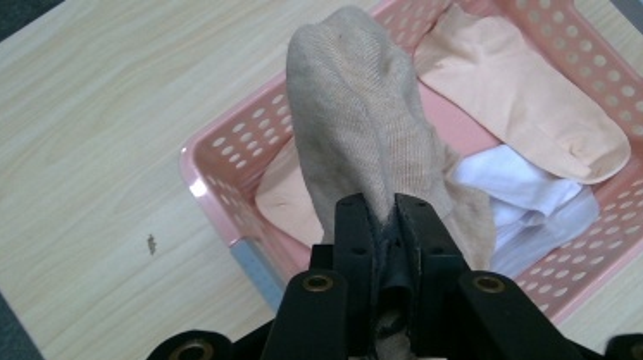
how big is the beige sock near [478, 64] lengthwise
Use centimetres. Format: JSON
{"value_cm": 18.2}

I want to know how far the beige sock near [478, 64] is from the camera. Use centimetres. Format: JSON
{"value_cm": 30.7}

